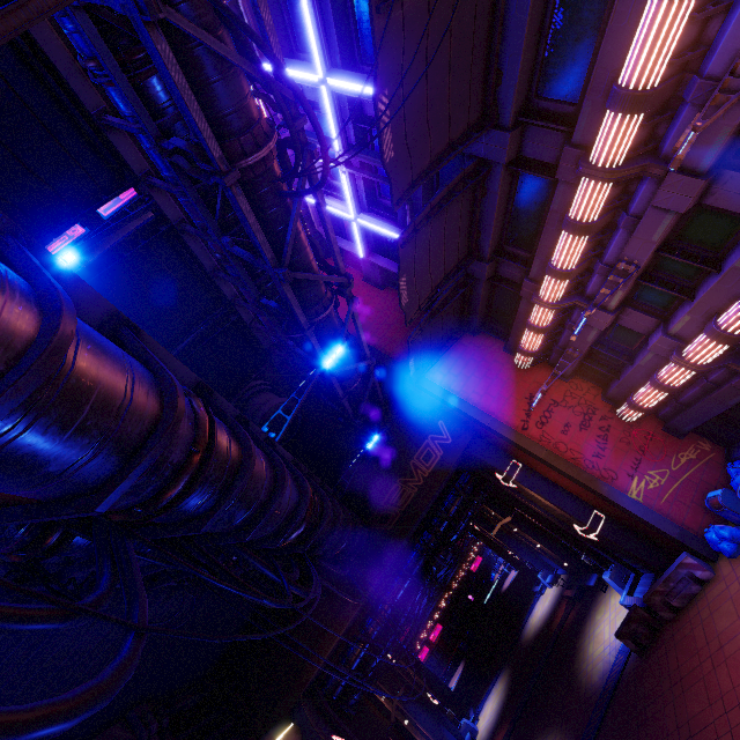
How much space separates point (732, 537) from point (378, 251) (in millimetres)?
17732

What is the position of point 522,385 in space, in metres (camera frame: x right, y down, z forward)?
(7.08, 0.73, 17.23)

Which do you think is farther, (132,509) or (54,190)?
(54,190)

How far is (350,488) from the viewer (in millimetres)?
18203

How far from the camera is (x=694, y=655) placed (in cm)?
1142

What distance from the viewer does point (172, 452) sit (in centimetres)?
445

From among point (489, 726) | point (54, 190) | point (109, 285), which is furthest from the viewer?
point (489, 726)

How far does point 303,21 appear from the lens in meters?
12.5

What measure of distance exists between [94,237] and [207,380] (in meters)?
7.23

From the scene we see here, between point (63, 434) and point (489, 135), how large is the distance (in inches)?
473

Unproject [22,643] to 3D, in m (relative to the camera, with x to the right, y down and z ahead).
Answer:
(-6.35, 5.00, 6.77)

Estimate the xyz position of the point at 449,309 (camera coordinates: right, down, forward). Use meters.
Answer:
(3.52, -2.70, 16.45)

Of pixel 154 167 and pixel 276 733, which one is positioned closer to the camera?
pixel 154 167

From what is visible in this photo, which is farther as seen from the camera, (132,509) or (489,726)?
(489,726)

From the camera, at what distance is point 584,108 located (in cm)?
880

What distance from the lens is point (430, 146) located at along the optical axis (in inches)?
364

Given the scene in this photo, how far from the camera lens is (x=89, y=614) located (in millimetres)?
2891

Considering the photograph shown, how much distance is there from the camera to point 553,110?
382 inches

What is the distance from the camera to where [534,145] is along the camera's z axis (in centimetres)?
1054

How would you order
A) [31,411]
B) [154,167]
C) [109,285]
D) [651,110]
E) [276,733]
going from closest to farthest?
[31,411]
[651,110]
[154,167]
[109,285]
[276,733]

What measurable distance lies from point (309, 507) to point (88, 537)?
494cm

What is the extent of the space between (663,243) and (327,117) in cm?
1174

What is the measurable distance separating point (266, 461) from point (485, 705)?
104 feet
